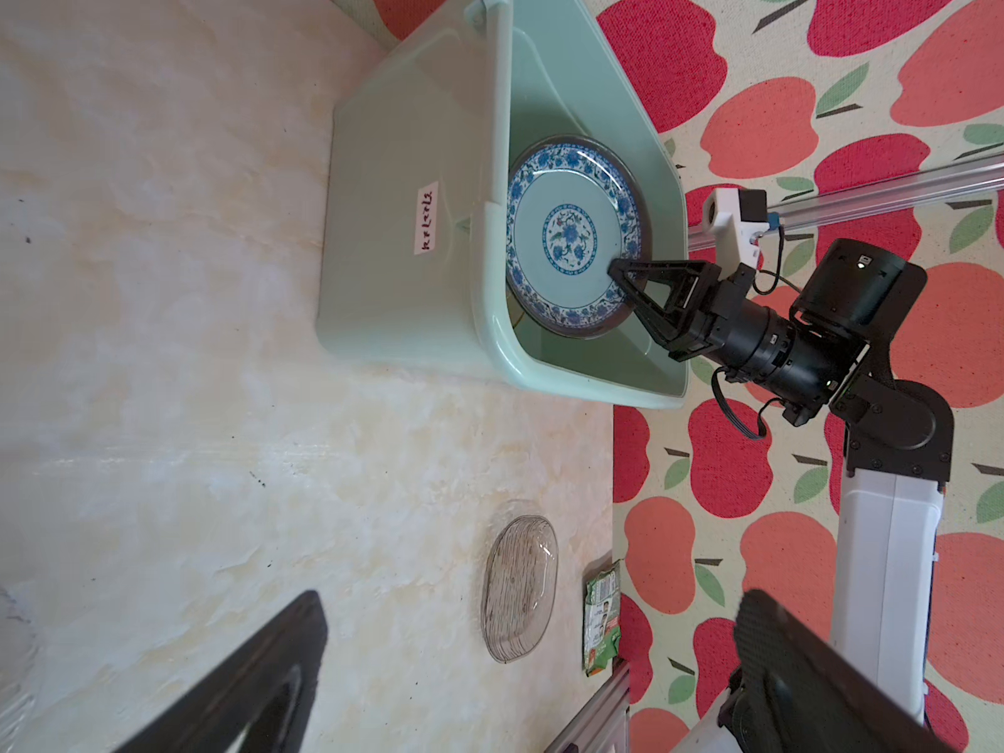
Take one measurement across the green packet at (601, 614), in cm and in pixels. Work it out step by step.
True size ≈ 15.2 cm
Endpoints: (601, 572), (601, 669)
Size in the image = 669 − 572 = 97 px
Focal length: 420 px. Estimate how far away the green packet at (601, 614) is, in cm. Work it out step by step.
Depth = focal length × true size ÷ size in the image = 420 × 15.2 ÷ 97 = 65.8 cm
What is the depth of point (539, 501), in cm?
56.1
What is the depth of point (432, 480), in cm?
40.6
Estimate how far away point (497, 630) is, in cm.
47.5
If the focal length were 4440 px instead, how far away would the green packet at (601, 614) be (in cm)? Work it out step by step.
Depth = focal length × true size ÷ size in the image = 4440 × 15.2 ÷ 97 = 695.8 cm
